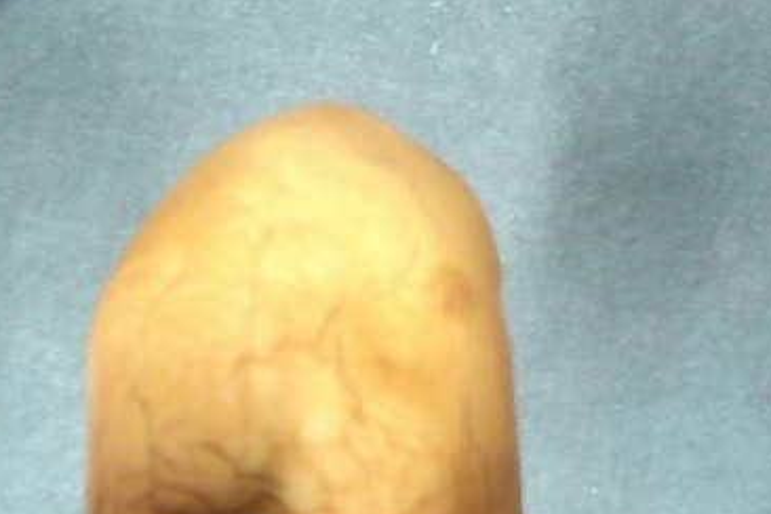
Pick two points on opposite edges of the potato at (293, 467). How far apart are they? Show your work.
Real size: about 4.8 cm
Edge pixels: (87, 481), (516, 453)
Size in the image = sqrt((516 - 87)^2 + (481 - 453)^2) = 430 px
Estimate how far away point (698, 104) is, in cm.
30.4
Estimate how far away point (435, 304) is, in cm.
9.8
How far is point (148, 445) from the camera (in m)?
0.097
